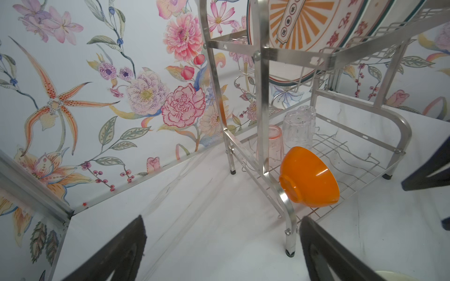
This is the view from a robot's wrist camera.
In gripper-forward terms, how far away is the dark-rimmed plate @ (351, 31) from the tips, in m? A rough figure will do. 0.12 metres.
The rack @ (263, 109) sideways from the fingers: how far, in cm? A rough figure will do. Right: 5 centimetres.
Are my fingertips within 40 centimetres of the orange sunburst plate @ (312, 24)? Yep.
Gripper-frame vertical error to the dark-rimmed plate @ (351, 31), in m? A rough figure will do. Up: 0.10 metres.
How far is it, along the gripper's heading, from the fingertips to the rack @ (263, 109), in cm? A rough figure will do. 13 centimetres.
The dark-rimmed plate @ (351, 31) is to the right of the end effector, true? Yep.
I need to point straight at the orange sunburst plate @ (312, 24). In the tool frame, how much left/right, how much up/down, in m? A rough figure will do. Right: 0.12 metres / up: 0.12 metres.
